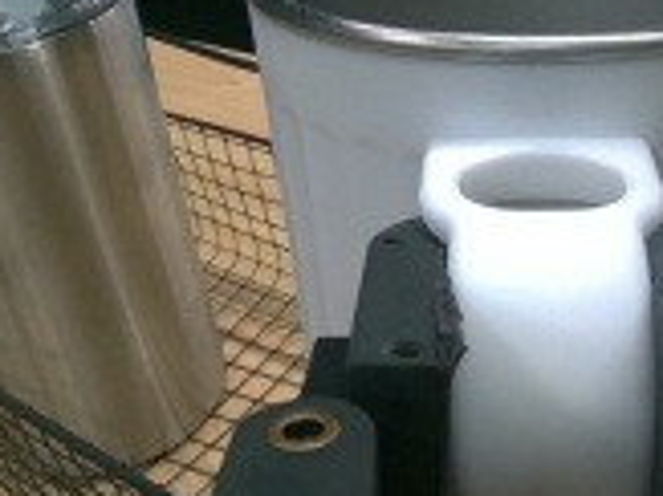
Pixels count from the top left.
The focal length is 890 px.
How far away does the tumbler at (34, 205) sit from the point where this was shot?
10.9 inches
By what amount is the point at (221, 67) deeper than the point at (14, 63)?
14.6 inches
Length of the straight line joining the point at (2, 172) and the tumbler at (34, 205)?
0.5 inches
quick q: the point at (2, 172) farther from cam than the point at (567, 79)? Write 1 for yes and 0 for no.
1
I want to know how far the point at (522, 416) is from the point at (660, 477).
0.5 inches
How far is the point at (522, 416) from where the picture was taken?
2.9 inches
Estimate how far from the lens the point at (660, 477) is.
2.9 inches
